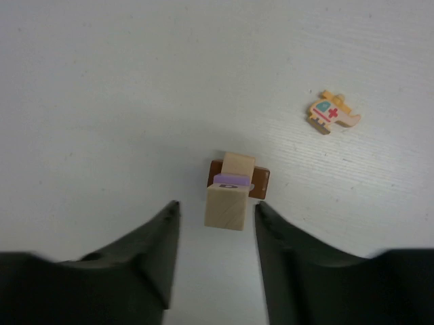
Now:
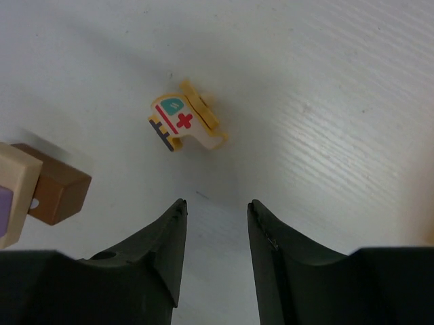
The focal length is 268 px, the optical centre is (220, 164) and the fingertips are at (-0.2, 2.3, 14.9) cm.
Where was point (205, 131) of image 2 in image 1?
[347, 116]
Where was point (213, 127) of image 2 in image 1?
[349, 112]
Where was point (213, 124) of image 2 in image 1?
[348, 110]
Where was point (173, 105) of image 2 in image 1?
[324, 105]
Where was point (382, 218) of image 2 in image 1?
out of view
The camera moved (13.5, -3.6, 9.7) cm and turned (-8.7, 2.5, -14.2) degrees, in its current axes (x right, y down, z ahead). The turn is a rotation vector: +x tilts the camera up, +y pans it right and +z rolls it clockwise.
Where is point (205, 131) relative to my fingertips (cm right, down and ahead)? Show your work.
Match in image 1: (347, 116)
Lens distortion: small
Corrected for the turn = (347, 116) rotated by (8.7, -2.5, 14.2) degrees = (350, 107)
Parallax in x = 350 - 205 = 145 px
Pixels from centre = 350 - 220 = 130 px
Depth = (focal length * move right - pixels from centre * move ahead) / parallax = (268 * 13.5 - 130 * 9.7) / 145 = (3618 - 1261) / 145 = 2357 / 145 = 16.3 cm
Right of the camera = (x - centre x) * depth / focal length = (205 - 220) * 16.3 / 268 = -0.9 cm
Down from the camera = (y - centre y) * depth / focal length = (131 - 164) * 16.3 / 268 = -2.0 cm
Offset = (right, down, depth) - fingertips = (-0.9, -2.0, 16.3) - (-0.2, 2.3, 14.9) = (-0.7, -4.3, 1.4) cm
Between the fingers? no
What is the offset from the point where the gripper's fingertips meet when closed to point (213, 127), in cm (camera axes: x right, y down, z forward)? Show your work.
Match in image 1: (349, 112)
Lens distortion: small
Corrected for the turn = (349, 112) rotated by (8.7, -2.5, 14.2) degrees = (353, 103)
Parallax in x = 353 - 213 = 140 px
Pixels from centre = 353 - 220 = 133 px
Depth = (focal length * move right - pixels from centre * move ahead) / parallax = (268 * 13.5 - 133 * 9.7) / 140 = (3618 - 1290.1) / 140 = 2327.9 / 140 = 16.6 cm
Right of the camera = (x - centre x) * depth / focal length = (213 - 220) * 16.6 / 268 = -0.4 cm
Down from the camera = (y - centre y) * depth / focal length = (127 - 164) * 16.6 / 268 = -2.3 cm
Offset = (right, down, depth) - fingertips = (-0.4, -2.3, 16.6) - (-0.2, 2.3, 14.9) = (-0.2, -4.6, 1.7) cm
Between the fingers? no
